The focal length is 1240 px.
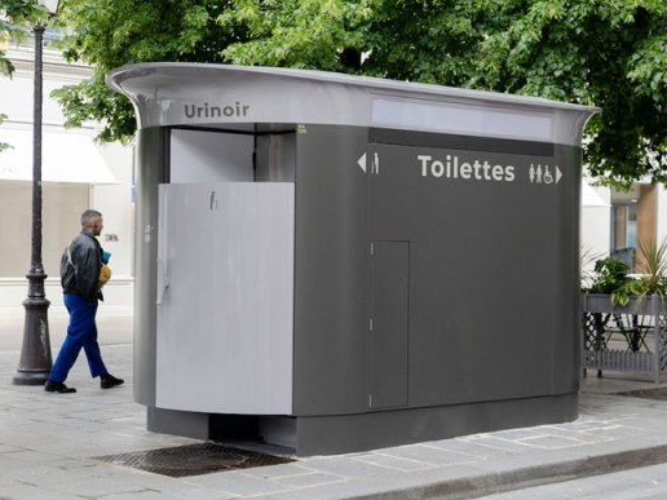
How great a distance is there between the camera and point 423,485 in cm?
786

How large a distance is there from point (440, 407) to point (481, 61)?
18.1ft

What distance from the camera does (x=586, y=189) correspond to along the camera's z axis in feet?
114

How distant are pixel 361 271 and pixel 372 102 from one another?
125cm

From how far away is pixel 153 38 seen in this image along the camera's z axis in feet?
53.6

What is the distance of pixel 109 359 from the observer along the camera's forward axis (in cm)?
1696

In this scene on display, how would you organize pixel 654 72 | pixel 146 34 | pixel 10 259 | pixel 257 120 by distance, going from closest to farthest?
pixel 257 120 → pixel 654 72 → pixel 146 34 → pixel 10 259

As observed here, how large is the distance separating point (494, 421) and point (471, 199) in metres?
1.81

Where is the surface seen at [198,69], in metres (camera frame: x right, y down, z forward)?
(-0.96, -1.29, 8.78)

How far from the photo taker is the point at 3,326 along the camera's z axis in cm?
2349

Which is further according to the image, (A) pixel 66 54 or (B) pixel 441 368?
(A) pixel 66 54

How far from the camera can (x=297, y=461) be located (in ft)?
28.4

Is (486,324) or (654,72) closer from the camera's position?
(486,324)

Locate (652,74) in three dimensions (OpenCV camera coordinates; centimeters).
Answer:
(300, -165, 1178)

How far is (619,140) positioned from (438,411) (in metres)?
6.74

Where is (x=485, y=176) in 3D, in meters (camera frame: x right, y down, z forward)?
(1.21, -0.59, 9.97)

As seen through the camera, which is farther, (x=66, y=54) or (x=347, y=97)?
(x=66, y=54)

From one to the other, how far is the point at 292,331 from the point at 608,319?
6360 mm

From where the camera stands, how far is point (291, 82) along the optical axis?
879 centimetres

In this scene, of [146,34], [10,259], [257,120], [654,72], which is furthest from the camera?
[10,259]

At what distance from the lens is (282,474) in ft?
26.7

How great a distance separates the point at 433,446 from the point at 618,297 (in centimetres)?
473

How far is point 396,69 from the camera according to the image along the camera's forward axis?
15.8 m
